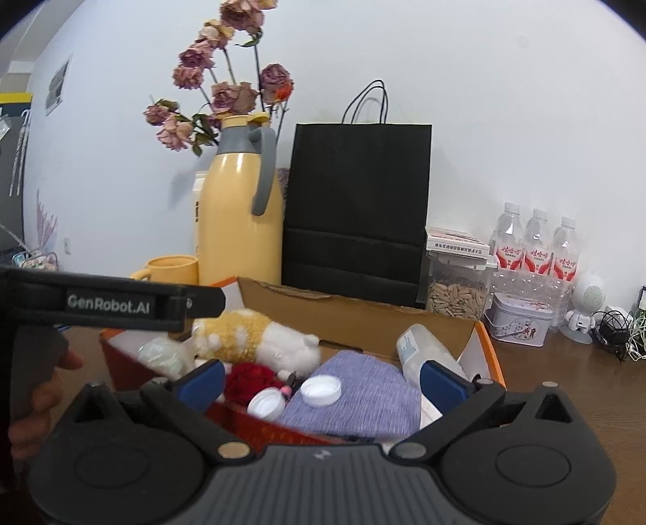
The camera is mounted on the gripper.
Measure the open cardboard box seen at 355,315 to the yellow-and-white plush toy seen at 250,335, straight line. Give it in meters. Format: JSON -> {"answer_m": 0.134}
Measure the spot at 359,244 to the tin seen at 519,319, straight line. Give it in meters. Format: JSON -> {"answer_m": 0.299}
Measure the tipped plastic bottle seen at 420,351 to the purple knitted cloth seen at 355,392, straight line. Give it in meters. Format: JSON -> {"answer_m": 0.084}
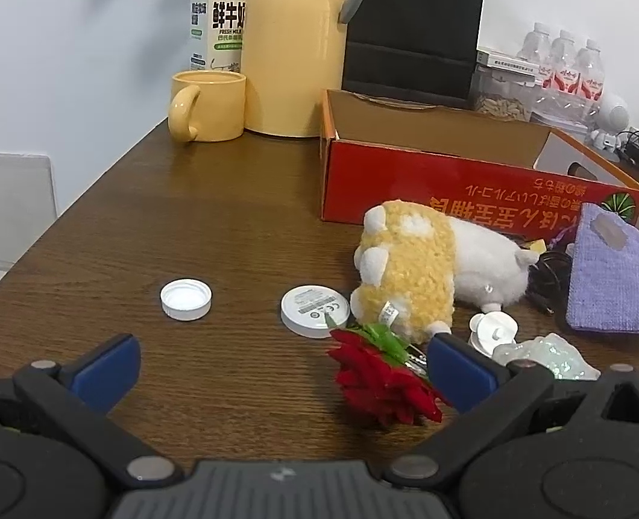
Measure the yellow-and-white plush toy seen at 432,279 to the white bottle cap seen at 186,298, straight line. Give it in meters. Format: JSON -> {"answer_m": 0.140}
Measure the red cardboard box seen at 474,179 to the spot at 163,77, straight line. Give it in meters. Format: JSON -> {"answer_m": 0.654}
Measure the spot at 50,296 to the round white tin seen at 314,310, straight line. Give it in meters. Format: JSON -> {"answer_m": 0.168}
